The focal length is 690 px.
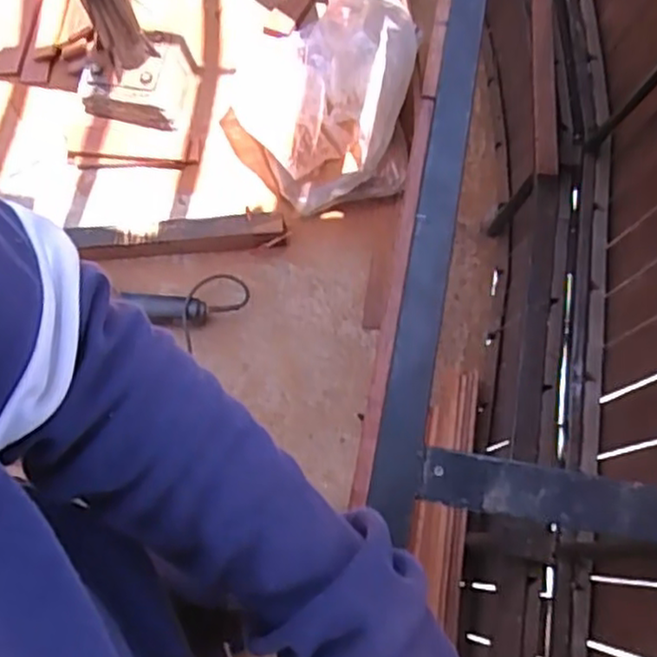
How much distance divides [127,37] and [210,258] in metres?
0.468

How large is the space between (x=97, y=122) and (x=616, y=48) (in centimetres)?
101.3

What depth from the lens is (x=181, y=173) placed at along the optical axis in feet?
4.714

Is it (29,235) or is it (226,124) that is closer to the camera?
(29,235)

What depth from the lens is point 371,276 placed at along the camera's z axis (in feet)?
4.346

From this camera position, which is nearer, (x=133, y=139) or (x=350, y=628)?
(x=350, y=628)

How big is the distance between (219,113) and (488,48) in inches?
24.19

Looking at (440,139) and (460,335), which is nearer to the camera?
(440,139)

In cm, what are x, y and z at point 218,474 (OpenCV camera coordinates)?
(-5.4, 7.1, 34.6)

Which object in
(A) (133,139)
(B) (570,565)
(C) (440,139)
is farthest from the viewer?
(A) (133,139)

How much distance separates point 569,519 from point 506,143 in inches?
43.74

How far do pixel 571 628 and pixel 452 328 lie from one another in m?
0.570

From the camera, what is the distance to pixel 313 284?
1343 millimetres

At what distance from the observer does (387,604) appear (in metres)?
0.335

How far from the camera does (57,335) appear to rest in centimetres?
33.3

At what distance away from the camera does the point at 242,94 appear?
1505mm

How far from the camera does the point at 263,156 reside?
1.399 metres

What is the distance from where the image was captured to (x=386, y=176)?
53.00 inches

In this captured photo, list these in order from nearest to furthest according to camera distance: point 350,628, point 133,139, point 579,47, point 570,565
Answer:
point 350,628
point 570,565
point 579,47
point 133,139

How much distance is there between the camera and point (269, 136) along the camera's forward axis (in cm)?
139.3

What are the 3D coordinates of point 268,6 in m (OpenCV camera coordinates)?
(-0.142, -0.756, 1.582)

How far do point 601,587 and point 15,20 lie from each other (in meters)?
1.599

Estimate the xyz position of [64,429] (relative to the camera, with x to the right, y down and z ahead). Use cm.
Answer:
(-13.0, 4.9, 34.3)
